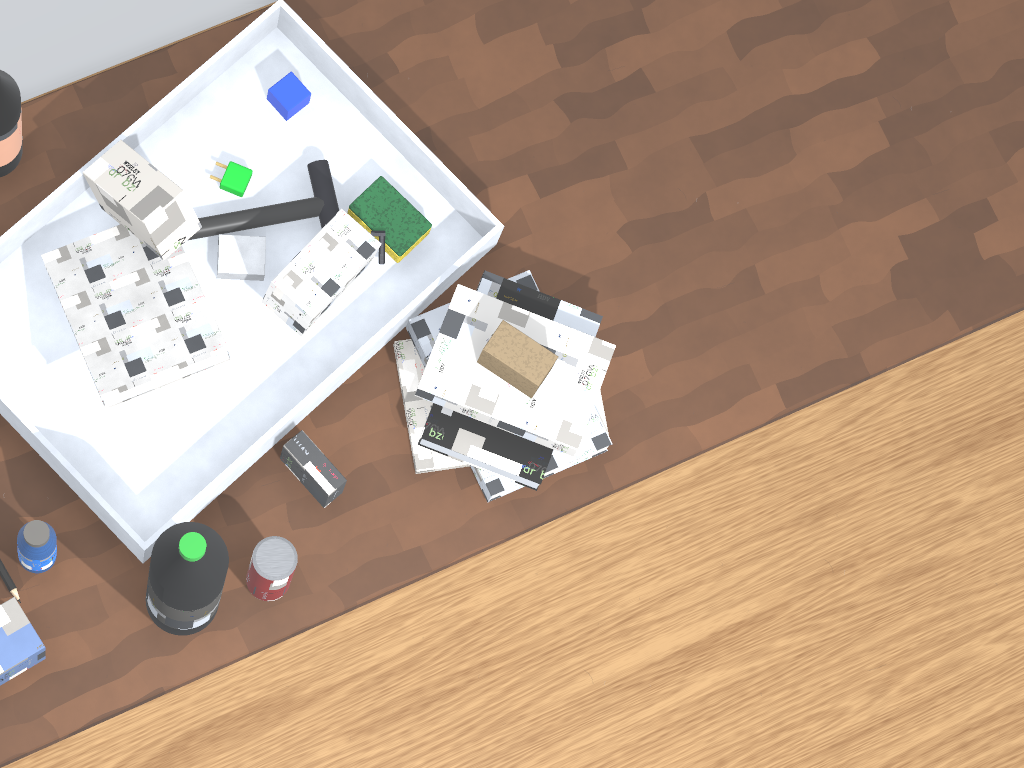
For this image, is the charger at pixel x=234, y=178 less than 6.2 ft away from the camera?
Answer:
No
For this image, is the can at pixel x=271, y=568 less than 5.8 ft away from the camera?
Answer:
No
For this image, is the box at pixel x=517, y=359 less than 30 ft away from the camera?
Answer:
Yes
For this image, is the block at pixel x=241, y=257 less than 6 ft away from the camera?
Answer:
No
For this image, is pixel x=92, y=291 less than 5 ft away from the camera?
Answer:
No
